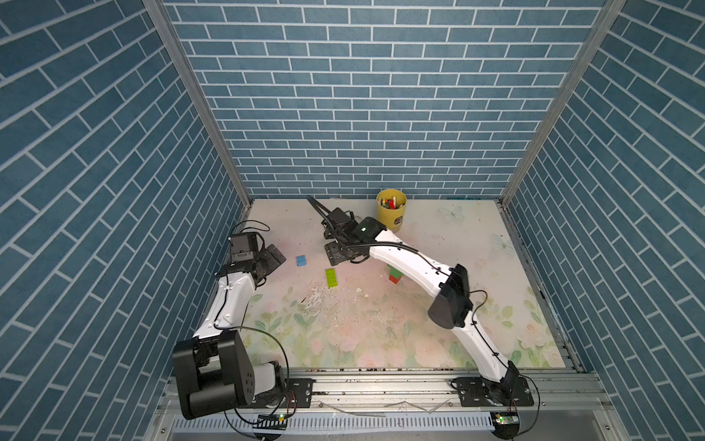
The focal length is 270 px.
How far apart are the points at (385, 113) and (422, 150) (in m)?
0.216
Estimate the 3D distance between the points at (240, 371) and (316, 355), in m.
0.443
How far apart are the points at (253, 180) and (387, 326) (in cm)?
82.6
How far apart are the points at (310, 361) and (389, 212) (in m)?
0.562
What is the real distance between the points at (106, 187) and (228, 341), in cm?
46.5
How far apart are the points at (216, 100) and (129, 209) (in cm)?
47.5
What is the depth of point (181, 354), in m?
0.408
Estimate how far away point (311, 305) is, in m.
0.926
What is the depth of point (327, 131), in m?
1.006
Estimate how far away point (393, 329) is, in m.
0.871
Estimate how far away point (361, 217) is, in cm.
114.4
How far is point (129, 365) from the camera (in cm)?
64.1
